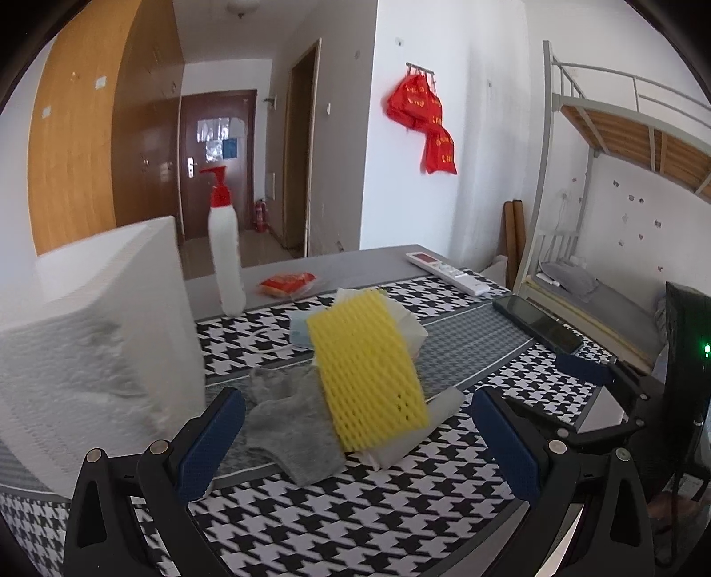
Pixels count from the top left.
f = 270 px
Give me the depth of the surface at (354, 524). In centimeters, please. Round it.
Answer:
14 centimeters.
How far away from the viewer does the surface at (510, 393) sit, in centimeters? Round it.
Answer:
25 centimeters.
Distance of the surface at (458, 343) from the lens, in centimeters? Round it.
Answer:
33 centimeters.
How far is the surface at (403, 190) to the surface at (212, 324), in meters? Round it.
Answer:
1.37 meters.
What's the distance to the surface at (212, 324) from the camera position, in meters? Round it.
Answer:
0.33 meters.
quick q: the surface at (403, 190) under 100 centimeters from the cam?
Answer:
No.
